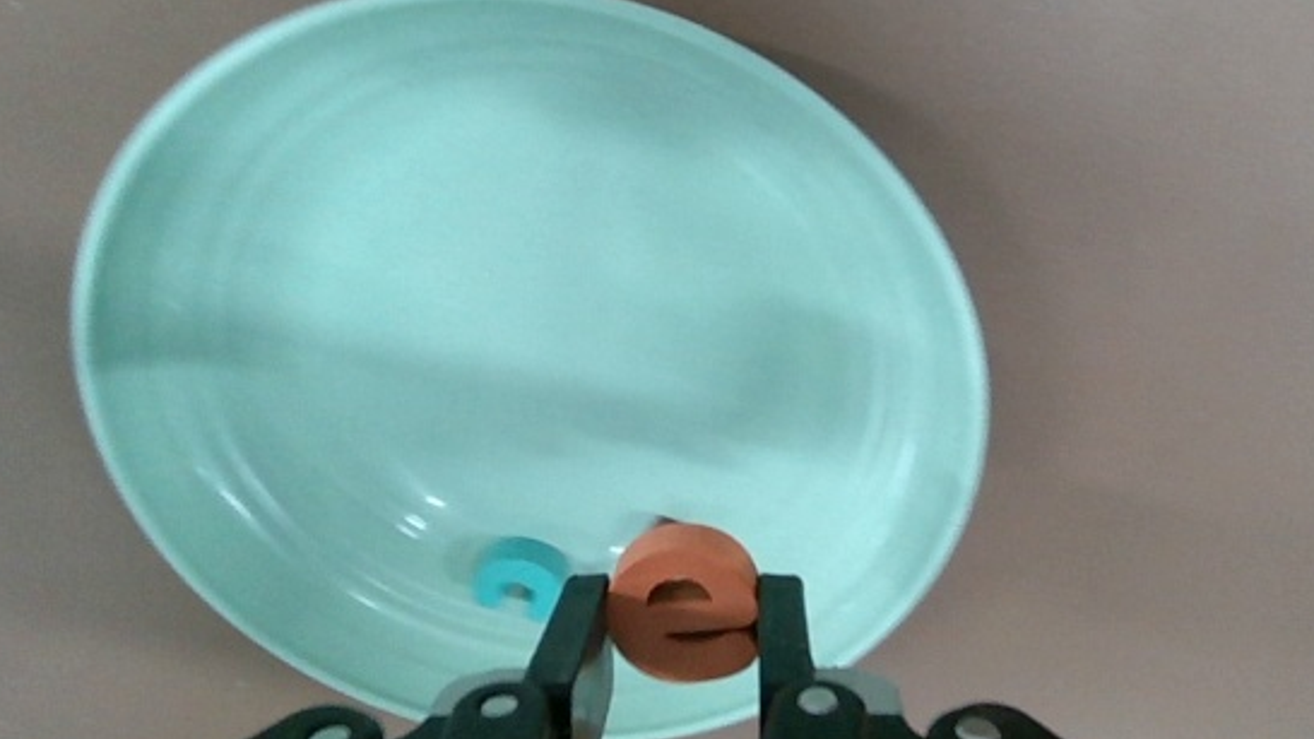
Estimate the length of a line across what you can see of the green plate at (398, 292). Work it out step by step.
Actual size ≈ 19.1 cm
Opposite edges: (79, 392), (963, 283)
Size in the image = √((963 − 79)² + (392 − 283)²) = 891 px
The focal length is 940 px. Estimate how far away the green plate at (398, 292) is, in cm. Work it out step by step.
Distance from the camera = focal length × actual size / size in the image = 940 × 19.1 / 891 = 20.2 cm
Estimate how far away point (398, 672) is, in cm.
24.4
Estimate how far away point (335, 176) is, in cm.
20.4
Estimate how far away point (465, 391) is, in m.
0.228
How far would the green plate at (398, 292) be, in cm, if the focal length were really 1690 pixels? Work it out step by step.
Distance from the camera = focal length × actual size / size in the image = 1690 × 19.1 / 891 = 36.2 cm
